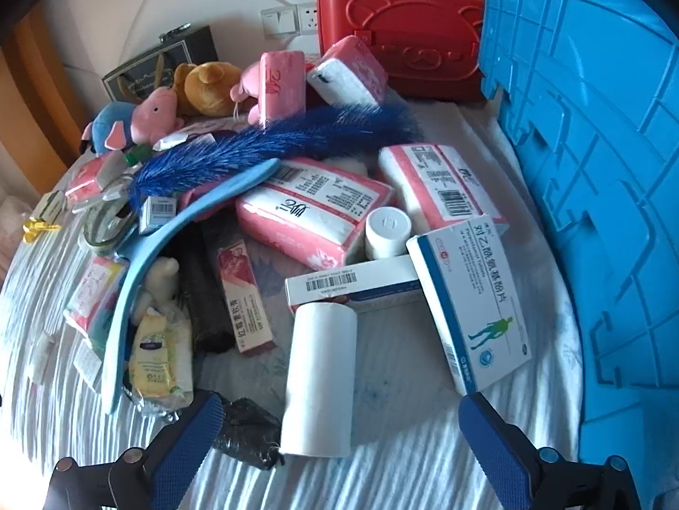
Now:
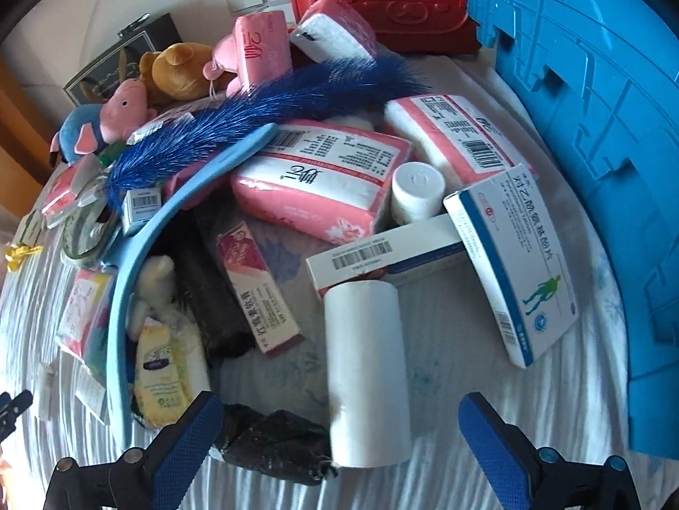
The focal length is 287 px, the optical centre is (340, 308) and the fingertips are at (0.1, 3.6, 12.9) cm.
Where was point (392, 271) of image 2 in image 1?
[355, 299]
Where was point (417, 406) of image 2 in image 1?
[363, 417]
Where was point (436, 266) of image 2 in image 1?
[398, 299]
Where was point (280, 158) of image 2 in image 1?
[278, 191]
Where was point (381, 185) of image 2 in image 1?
[356, 225]
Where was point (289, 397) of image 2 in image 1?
[257, 392]
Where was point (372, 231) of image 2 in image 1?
[344, 262]
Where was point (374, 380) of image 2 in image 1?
[325, 388]
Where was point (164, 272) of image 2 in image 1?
[170, 272]
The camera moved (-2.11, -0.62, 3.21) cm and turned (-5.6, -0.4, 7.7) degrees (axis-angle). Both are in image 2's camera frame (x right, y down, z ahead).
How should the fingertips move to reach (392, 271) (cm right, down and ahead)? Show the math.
In image 1: (355, 299)
Lens distortion: small
Corrected for the turn = (355, 299) rotated by (5.6, 0.4, -7.7) degrees = (354, 269)
Disparity in x = 354 - 392 = -38 px
Pixels from centre = 354 - 340 = 14 px
Depth = (focal length * move right - pixels from centre * move ahead) / disparity = (287 * (-2.11) - 14 * 3.21) / (-38) = (-605.57 - 44.94) / (-38) = -650.51 / (-38) = 17.1 cm
Right of the camera = (x - centre x) * depth / focal length = (392 - 340) * 17.1 / 287 = 3.1 cm
Down from the camera = (y - centre y) * depth / focal length = (271 - 308) * 17.1 / 287 = -2.2 cm
From the fingertips = (right, down, depth) - fingertips = (3.1, -2.2, 17.1) - (0.1, 3.6, 12.9) = (3.0, -5.8, 4.2) cm
Between the fingers? no
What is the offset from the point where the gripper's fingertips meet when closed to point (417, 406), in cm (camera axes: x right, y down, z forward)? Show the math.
In image 1: (363, 417)
Lens distortion: small
Corrected for the turn = (363, 417) rotated by (5.6, 0.4, -7.7) degrees = (376, 382)
Disparity in x = 376 - 417 = -41 px
Pixels from centre = 376 - 340 = 36 px
Depth = (focal length * move right - pixels from centre * move ahead) / disparity = (287 * (-2.11) - 36 * 3.21) / (-41) = (-605.57 - 115.56) / (-41) = -721.13 / (-41) = 17.6 cm
Right of the camera: about 5.1 cm
Down from the camera: about 6.4 cm
From the fingertips = (right, down, depth) - fingertips = (5.1, 6.4, 17.6) - (0.1, 3.6, 12.9) = (5.0, 2.8, 4.7) cm
Between the fingers? no
